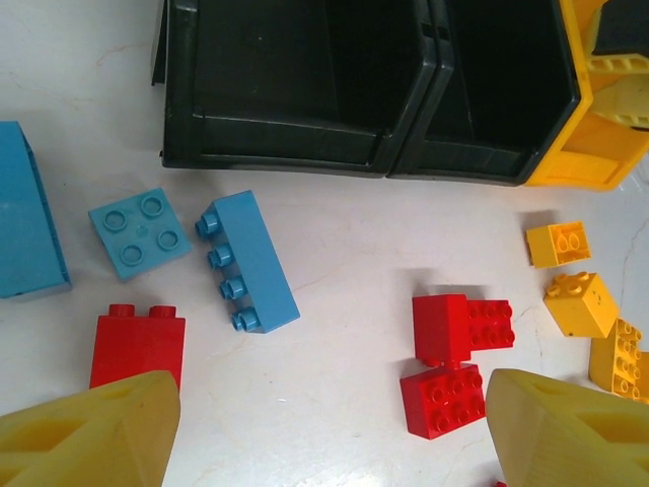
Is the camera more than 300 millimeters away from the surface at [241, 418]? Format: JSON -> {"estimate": false}
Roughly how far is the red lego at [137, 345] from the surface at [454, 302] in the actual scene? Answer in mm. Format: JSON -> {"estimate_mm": 167}
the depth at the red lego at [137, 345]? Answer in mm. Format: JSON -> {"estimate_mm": 151}
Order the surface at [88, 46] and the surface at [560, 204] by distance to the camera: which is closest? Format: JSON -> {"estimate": "surface at [88, 46]"}
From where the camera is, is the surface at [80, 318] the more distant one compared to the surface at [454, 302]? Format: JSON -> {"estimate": false}
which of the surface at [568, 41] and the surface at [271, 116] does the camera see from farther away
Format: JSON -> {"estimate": "surface at [568, 41]"}
